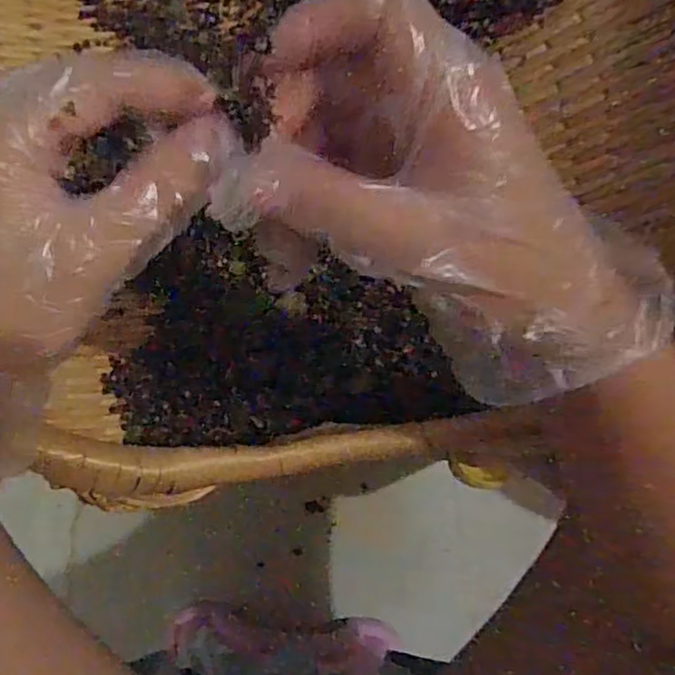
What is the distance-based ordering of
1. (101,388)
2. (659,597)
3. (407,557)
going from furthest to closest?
(407,557) → (659,597) → (101,388)

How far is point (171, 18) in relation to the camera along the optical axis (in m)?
0.45

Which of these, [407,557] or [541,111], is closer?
[541,111]

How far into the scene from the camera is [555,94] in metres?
0.42

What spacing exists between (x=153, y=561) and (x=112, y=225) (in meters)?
0.75

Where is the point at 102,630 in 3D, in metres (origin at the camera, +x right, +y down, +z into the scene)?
(-0.312, 0.386, 0.769)

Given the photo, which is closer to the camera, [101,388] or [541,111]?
[101,388]

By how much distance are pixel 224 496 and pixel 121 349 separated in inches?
20.13

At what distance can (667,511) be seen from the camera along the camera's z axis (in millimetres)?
423

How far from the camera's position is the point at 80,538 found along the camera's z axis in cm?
78.6

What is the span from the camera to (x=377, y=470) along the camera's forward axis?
855 mm

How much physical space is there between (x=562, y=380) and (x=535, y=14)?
308 mm

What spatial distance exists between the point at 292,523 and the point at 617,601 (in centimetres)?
46.4

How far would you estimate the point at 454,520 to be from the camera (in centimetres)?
86.3

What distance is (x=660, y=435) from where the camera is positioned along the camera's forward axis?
434mm

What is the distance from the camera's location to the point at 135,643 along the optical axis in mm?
774

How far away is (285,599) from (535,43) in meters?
0.67

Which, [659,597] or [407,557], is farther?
[407,557]

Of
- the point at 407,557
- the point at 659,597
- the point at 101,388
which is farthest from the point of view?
the point at 407,557

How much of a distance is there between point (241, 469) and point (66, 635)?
28.5 cm

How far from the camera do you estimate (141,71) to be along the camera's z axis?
0.17 m

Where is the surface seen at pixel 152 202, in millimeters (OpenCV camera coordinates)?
(-55, -39, 176)

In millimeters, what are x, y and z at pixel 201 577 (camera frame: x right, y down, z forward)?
(-188, 322, 815)
